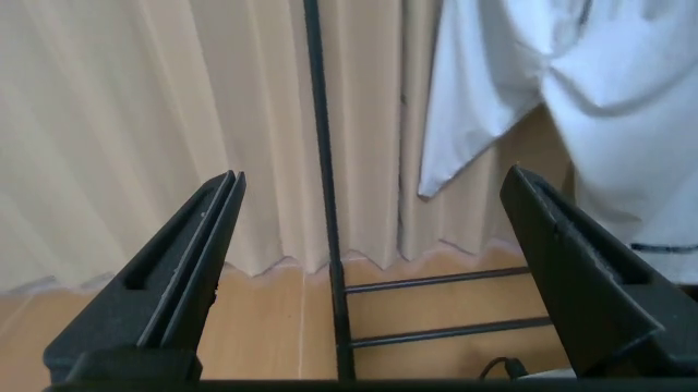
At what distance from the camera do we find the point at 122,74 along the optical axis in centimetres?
72.1

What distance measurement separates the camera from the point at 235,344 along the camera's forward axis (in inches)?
35.65

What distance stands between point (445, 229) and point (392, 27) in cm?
59.9

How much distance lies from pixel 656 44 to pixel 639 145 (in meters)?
0.150

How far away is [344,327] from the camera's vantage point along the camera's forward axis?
87.7cm

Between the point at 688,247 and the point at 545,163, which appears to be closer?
the point at 688,247

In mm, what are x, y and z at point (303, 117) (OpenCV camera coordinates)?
(-92, -169, 782)

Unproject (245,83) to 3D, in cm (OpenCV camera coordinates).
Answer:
(-21.5, -23.9, 76.7)

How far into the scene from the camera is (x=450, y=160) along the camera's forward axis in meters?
0.848

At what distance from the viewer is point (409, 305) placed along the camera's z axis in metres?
0.951

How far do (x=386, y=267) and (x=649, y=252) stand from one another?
0.599 metres

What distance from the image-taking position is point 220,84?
73.2 centimetres

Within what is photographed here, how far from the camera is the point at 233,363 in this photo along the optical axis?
870 millimetres

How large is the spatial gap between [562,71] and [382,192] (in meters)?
0.465

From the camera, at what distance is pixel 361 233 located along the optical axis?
104.2 cm

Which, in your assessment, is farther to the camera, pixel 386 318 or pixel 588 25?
pixel 386 318

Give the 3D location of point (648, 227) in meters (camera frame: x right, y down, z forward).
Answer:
(0.540, 0.060, 0.628)

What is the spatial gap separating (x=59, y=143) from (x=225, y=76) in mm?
414

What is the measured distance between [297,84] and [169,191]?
43.5 centimetres

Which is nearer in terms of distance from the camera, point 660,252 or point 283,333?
point 660,252

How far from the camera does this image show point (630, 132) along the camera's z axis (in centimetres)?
56.8
